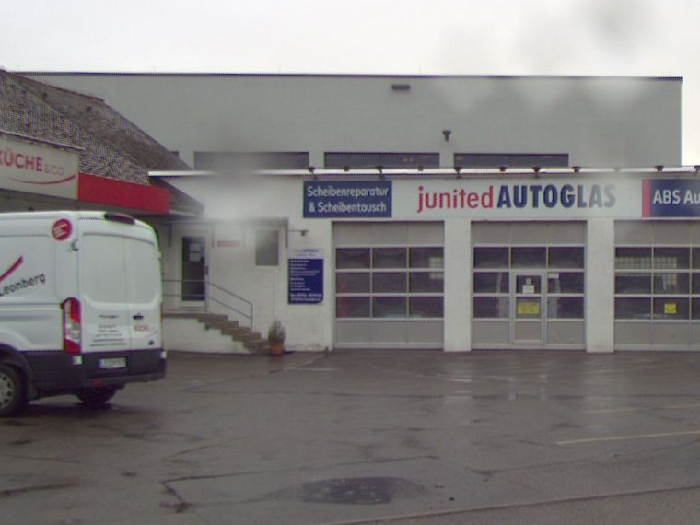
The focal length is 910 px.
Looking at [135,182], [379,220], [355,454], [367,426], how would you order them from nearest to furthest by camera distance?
[355,454], [367,426], [135,182], [379,220]

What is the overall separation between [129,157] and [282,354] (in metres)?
7.53

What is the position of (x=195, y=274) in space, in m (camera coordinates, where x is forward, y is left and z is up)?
(28.21, 4.52, -0.38)

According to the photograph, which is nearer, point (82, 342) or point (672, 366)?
point (82, 342)

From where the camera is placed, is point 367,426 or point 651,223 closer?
point 367,426

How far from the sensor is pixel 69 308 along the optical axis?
36.9ft

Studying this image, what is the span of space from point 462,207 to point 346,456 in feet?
55.4

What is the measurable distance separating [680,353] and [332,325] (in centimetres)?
940

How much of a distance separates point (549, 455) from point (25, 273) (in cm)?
671

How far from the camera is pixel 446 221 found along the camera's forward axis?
2490 cm

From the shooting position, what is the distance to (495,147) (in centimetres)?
3920

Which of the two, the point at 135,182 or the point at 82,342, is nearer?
the point at 82,342

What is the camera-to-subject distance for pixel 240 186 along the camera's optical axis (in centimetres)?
2612

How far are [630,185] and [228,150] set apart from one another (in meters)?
21.1

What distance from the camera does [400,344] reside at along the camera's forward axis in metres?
25.4

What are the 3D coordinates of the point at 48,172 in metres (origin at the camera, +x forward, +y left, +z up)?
(20.93, 6.45, 1.84)

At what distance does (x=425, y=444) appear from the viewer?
30.3ft

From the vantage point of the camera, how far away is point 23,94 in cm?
2788

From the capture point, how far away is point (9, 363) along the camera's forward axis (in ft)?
38.0

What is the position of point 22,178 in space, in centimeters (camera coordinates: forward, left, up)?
(2027, 676, 168)

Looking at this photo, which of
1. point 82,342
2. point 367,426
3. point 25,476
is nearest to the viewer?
point 25,476

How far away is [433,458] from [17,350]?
18.4ft

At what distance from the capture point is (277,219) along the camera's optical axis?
24.8 metres
